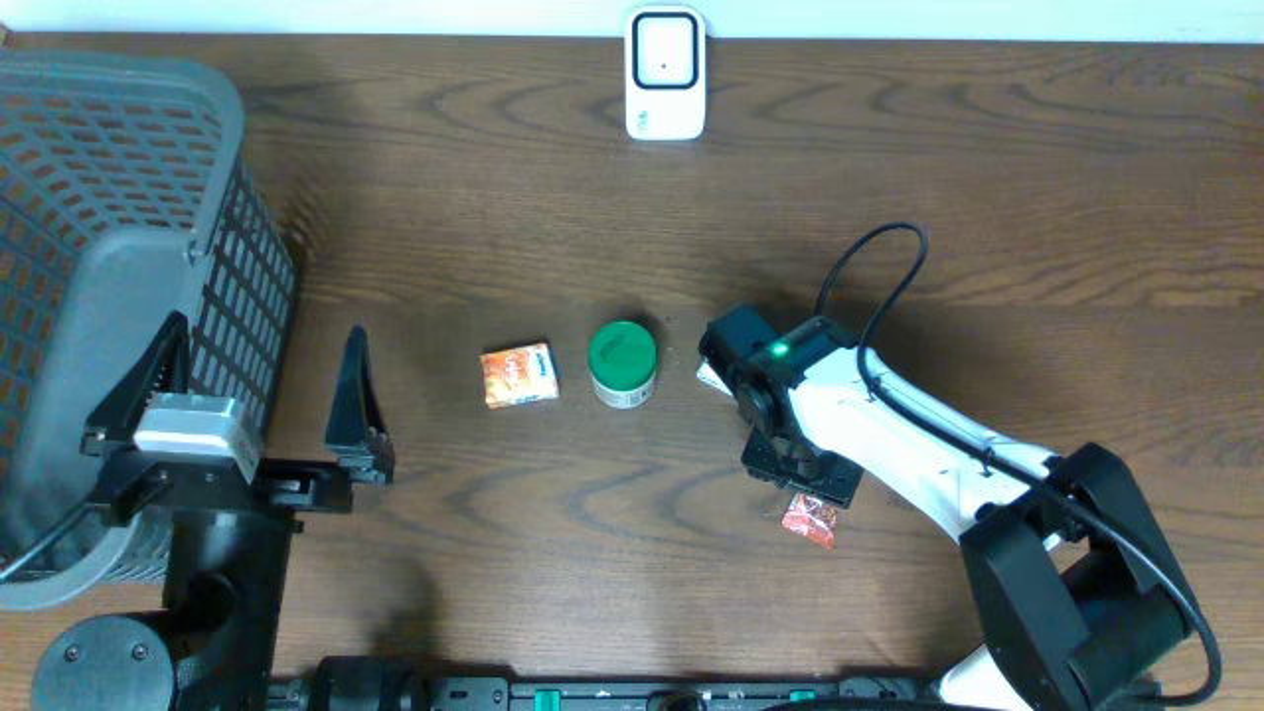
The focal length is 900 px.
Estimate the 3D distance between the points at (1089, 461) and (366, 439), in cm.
36.8
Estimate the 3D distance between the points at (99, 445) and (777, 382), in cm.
39.8
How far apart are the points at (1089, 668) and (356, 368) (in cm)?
40.4
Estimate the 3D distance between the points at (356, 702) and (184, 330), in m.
0.334
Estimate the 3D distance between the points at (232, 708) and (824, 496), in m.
0.507
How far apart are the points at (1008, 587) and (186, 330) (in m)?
0.453
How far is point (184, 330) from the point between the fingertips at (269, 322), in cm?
4.8
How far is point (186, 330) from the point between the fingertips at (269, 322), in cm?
4.8
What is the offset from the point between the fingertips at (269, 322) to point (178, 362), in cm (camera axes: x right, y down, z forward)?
-5.0, 2.2, -0.1
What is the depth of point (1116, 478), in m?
0.453
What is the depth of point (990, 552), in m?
0.441
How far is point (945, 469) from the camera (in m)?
0.499
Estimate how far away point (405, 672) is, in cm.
71.9
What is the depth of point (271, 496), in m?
0.446
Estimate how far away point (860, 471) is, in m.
0.769
